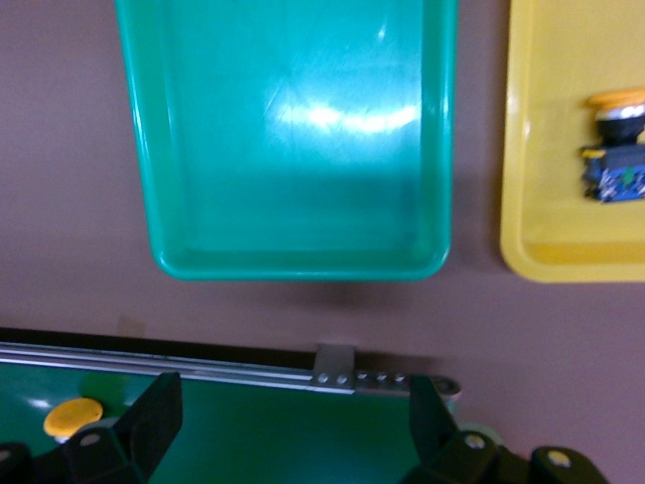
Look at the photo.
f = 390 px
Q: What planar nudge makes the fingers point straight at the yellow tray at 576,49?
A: Adjust 19.8 centimetres to the right and 18.8 centimetres up.
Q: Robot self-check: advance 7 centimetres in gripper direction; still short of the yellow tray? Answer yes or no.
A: Yes
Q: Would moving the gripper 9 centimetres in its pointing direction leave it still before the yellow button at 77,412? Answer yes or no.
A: Yes
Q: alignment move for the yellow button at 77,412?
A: You'd go 19.6 centimetres to the left and 10.0 centimetres down.
